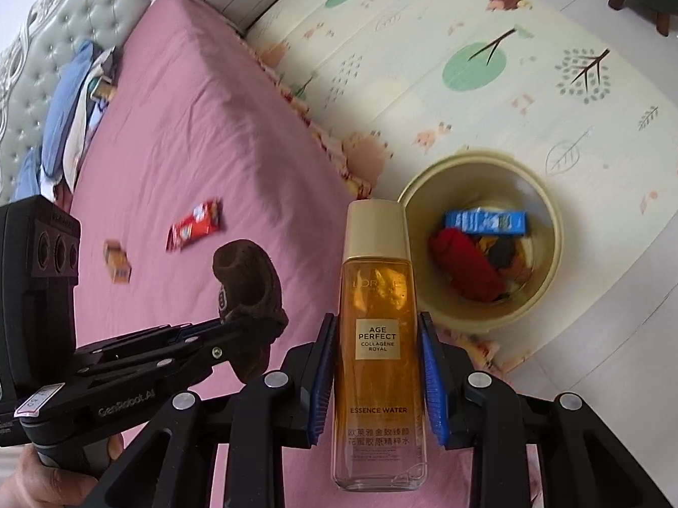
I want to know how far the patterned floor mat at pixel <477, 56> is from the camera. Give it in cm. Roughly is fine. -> 73 cm
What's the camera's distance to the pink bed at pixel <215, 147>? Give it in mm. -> 372 mm
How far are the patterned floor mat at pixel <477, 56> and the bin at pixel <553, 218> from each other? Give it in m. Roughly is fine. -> 0.60 m
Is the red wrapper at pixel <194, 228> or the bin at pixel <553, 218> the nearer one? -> the red wrapper
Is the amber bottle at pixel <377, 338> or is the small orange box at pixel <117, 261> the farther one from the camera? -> the small orange box
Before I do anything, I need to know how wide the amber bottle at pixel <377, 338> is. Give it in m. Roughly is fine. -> 0.03 m
